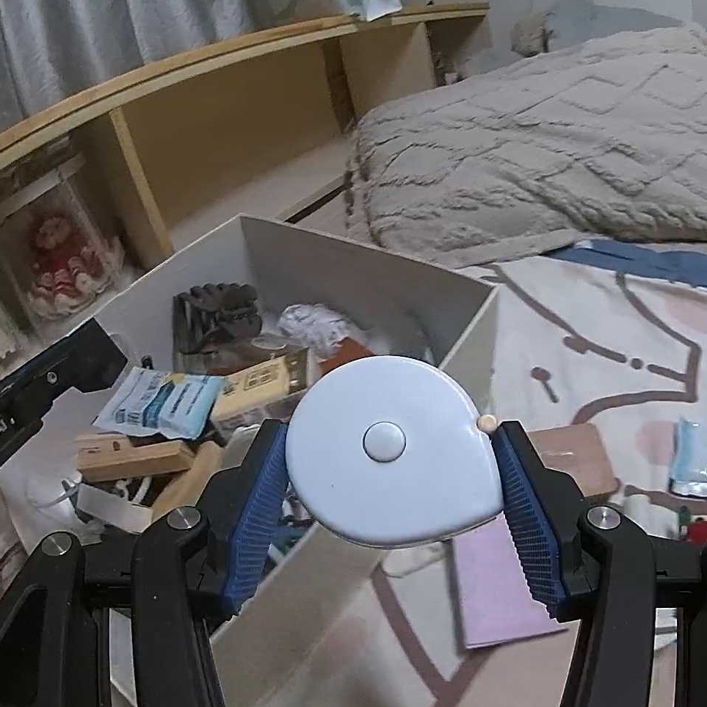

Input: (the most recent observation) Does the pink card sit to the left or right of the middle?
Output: right
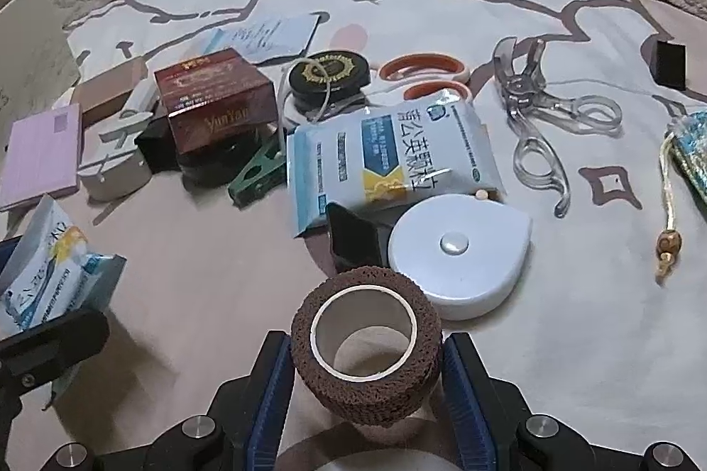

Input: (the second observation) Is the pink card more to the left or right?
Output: left
